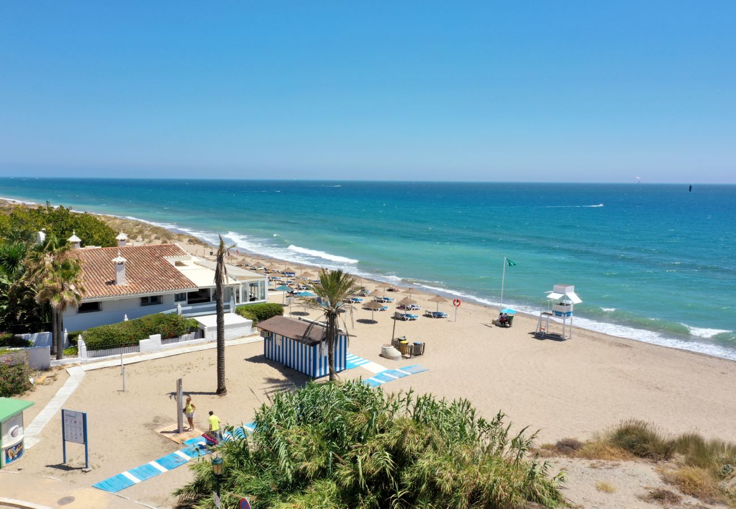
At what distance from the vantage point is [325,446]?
356 inches

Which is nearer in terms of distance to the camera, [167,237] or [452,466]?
[452,466]

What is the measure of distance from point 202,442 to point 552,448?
9.78 meters

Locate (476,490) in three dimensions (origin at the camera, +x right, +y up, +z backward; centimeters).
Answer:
(178, -386, -838)

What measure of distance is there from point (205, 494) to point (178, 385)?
5201 mm

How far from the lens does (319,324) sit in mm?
20844

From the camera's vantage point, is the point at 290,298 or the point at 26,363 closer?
the point at 26,363

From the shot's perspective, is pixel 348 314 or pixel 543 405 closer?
pixel 543 405

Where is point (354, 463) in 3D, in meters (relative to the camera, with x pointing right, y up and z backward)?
(-0.23, -3.59, -8.77)

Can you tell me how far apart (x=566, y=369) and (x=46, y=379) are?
21347 mm

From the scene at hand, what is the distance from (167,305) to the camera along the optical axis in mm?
24844

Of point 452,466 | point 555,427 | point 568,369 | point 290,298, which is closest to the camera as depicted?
point 452,466

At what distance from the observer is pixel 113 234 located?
3553cm

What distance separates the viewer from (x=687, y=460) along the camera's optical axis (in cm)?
1302

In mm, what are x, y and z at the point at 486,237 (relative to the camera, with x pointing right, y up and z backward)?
(17935, 2624, -77688)

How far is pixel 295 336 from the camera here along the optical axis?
20109 mm

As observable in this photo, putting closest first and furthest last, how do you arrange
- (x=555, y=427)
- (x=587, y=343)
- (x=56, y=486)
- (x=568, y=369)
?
1. (x=56, y=486)
2. (x=555, y=427)
3. (x=568, y=369)
4. (x=587, y=343)

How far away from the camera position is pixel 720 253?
208 feet

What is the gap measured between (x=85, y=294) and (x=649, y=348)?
2867cm

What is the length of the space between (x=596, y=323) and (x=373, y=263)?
2565cm

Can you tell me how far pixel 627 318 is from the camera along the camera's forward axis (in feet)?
116

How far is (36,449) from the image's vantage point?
13242 mm

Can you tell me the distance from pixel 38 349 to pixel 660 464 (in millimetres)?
20307
